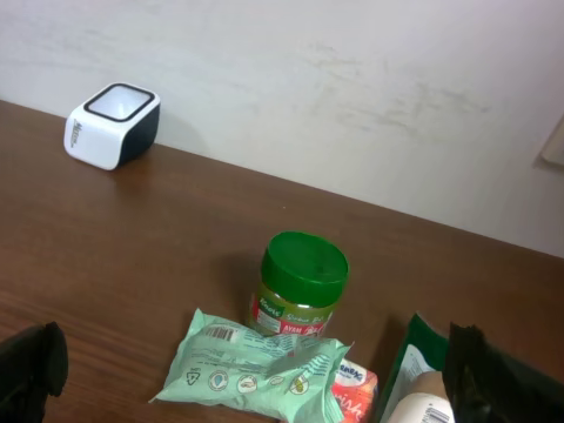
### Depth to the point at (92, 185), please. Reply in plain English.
The distance from the camera to the point at (92, 185) is 45.9 centimeters.

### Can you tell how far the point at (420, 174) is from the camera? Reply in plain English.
The range from the camera to the point at (420, 174) is 61.1 centimeters.

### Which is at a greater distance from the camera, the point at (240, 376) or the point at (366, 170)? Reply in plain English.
Between the point at (240, 376) and the point at (366, 170), the greater distance from the camera belongs to the point at (366, 170).

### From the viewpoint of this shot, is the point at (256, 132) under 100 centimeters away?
yes

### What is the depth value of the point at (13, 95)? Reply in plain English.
The distance between the lens and the point at (13, 95) is 61.0 centimeters.

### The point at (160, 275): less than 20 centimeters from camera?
no

